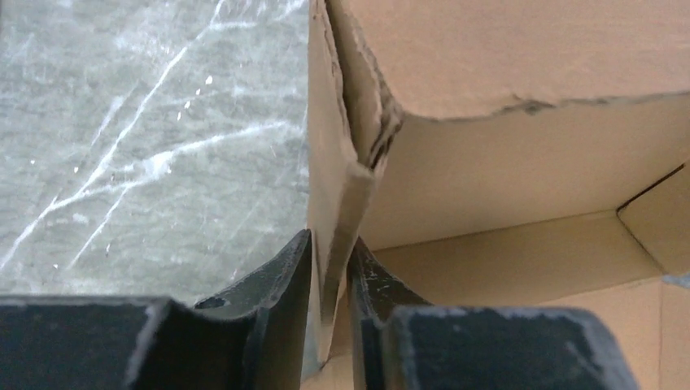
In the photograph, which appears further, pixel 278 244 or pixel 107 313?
pixel 278 244

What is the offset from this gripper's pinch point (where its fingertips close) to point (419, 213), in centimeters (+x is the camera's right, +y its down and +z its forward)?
(5.1, -0.8, 5.8)

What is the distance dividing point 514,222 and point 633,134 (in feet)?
0.303

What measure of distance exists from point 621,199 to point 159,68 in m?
0.334

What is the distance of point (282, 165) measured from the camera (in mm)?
232

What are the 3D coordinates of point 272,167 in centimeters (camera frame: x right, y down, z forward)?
(-4.7, -1.9, 23.1)

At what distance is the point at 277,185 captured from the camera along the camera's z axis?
231 millimetres

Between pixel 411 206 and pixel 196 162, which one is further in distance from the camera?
pixel 196 162

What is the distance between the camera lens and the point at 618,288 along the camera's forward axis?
0.250 metres

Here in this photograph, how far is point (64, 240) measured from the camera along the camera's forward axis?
0.675 ft

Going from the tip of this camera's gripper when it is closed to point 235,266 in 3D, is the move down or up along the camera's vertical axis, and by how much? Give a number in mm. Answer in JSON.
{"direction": "down", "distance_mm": 27}

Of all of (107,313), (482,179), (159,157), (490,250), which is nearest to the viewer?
(107,313)

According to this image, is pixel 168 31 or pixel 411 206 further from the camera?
pixel 168 31

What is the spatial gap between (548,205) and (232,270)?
8.50 inches

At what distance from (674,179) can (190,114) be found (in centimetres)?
32.3

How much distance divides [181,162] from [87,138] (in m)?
0.056

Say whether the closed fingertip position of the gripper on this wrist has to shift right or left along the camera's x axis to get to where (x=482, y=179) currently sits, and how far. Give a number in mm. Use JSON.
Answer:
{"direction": "right", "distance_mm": 82}

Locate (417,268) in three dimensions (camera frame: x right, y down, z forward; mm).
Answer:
(50, 49, 239)

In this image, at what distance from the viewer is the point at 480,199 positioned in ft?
0.685

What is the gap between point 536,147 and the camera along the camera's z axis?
0.173m

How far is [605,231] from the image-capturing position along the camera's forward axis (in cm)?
26.6

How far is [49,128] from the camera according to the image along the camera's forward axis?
0.674 feet

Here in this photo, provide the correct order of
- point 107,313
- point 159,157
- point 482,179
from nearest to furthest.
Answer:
1. point 107,313
2. point 482,179
3. point 159,157

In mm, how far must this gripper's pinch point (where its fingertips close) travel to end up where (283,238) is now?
89

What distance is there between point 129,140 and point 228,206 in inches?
2.82

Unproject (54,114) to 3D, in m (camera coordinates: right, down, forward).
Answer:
(-0.172, -0.049, 0.206)

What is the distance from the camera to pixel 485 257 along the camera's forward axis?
0.247 metres
